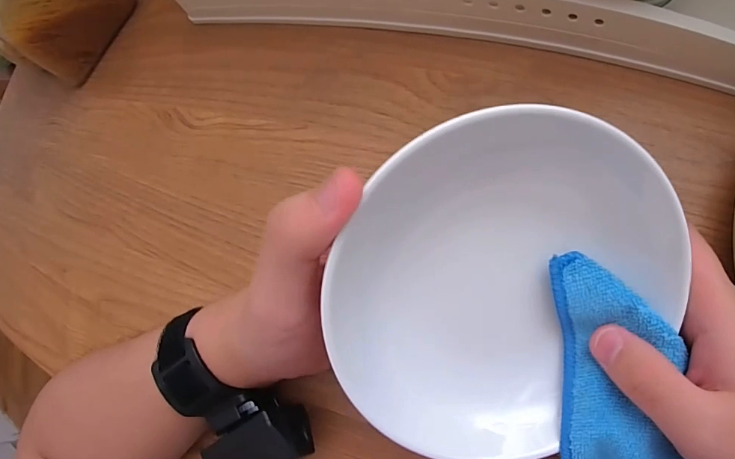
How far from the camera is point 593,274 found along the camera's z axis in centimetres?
17.2

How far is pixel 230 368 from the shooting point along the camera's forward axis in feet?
0.684

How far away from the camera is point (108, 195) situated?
1.114 feet

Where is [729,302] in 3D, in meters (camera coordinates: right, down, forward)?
(0.145, 0.032, 0.144)

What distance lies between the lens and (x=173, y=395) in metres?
0.215

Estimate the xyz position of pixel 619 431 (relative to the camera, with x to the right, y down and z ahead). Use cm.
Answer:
(10.1, 8.8, 15.9)

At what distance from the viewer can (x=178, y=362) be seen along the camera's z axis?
0.213m

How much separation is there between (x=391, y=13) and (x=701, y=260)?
0.237 meters

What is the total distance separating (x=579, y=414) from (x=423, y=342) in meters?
0.078

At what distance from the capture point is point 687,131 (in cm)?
23.2

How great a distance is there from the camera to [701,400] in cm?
13.5

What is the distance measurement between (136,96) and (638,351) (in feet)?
1.327

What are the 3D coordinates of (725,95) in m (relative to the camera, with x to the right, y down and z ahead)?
(0.232, -0.091, 0.227)

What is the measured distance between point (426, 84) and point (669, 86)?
0.159m

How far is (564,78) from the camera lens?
0.259m

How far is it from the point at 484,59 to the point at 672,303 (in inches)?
7.51

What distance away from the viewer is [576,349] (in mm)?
183
